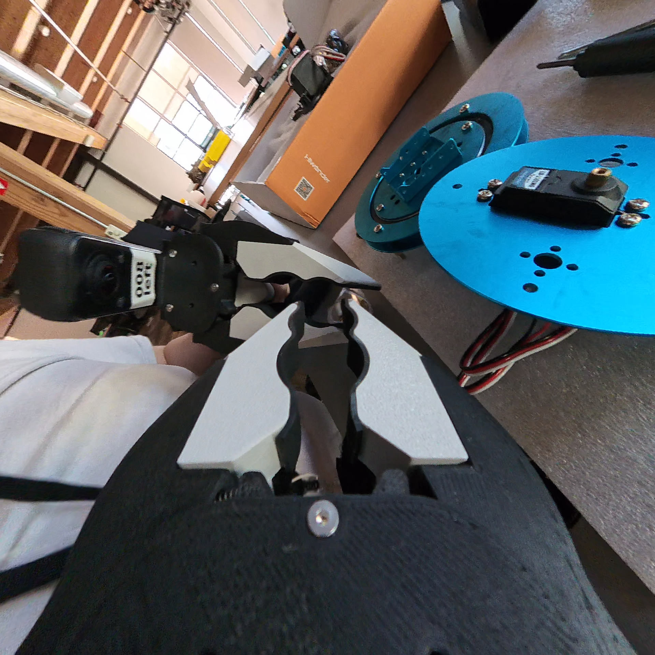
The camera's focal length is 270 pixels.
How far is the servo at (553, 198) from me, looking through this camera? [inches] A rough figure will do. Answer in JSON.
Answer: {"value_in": 4}
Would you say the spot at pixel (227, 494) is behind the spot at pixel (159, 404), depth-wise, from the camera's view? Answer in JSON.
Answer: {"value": false}
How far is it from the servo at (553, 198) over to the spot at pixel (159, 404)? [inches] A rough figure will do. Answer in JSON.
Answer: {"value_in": 12}
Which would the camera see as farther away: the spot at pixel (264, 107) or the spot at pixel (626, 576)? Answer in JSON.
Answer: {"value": "spot at pixel (264, 107)"}
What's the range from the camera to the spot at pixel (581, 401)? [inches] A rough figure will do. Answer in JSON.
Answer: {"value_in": 4}
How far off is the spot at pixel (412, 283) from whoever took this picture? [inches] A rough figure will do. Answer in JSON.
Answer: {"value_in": 8}
